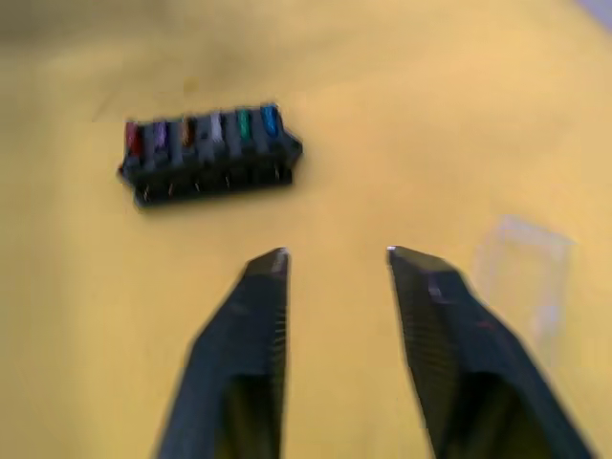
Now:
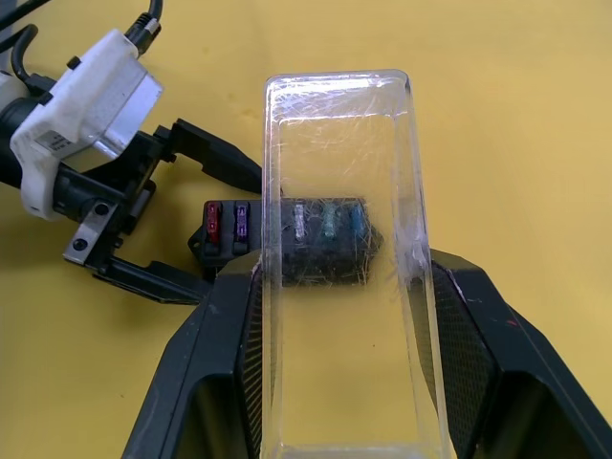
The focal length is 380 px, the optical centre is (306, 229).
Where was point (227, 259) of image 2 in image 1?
[153, 173]
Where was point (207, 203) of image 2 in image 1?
[127, 123]
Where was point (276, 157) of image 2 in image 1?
moved
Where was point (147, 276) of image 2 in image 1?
moved
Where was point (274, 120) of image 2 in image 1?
moved
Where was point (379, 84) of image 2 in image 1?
out of view
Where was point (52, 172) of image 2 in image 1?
out of view
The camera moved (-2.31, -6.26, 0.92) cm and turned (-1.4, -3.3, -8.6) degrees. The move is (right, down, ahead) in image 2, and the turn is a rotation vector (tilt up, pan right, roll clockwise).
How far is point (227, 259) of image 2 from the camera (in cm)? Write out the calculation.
In image 1: (153, 173)
Lens distortion: small
With the camera's turn undone = (153, 173) rotated by (1.4, 3.3, 8.6) degrees = (188, 144)
Shift in y = 144 - 259 = -115 px
Pixels from centre = 144 - 229 = -85 px
Depth = (focal length * move down - pixels from centre * move ahead) / shift = (380 * (-6.26) - (-85) * 0.92) / (-115) = (-2378.8 - (-78.2)) / (-115) = -2300.6 / (-115) = 20.0 cm
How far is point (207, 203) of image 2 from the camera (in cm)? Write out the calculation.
In image 1: (127, 123)
Lens distortion: small
With the camera's turn undone = (127, 123) rotated by (1.4, 3.3, 8.6) degrees = (170, 92)
Shift in y = 92 - 203 = -111 px
Pixels from centre = 92 - 229 = -137 px
Depth = (focal length * move down - pixels from centre * move ahead) / shift = (380 * (-6.26) - (-137) * 0.92) / (-111) = (-2378.8 - (-126.04)) / (-111) = -2252.76 / (-111) = 20.3 cm
